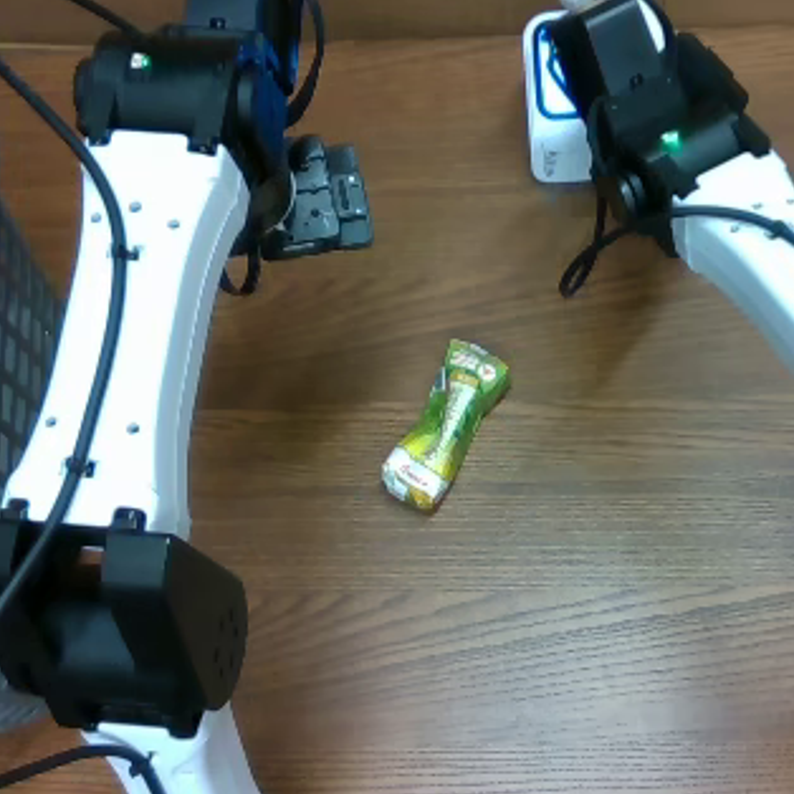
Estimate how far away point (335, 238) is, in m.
0.707
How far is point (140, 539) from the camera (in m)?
0.448
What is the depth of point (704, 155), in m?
0.639
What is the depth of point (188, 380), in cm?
50.6
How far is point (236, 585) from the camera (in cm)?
53.1
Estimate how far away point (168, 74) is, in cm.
51.4
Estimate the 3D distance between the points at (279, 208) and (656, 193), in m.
0.212
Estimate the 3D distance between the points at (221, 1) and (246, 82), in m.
0.086
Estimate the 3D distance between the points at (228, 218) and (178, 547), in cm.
16.0
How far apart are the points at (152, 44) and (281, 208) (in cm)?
14.7
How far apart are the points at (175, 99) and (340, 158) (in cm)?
22.9
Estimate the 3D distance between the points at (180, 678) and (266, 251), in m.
0.299
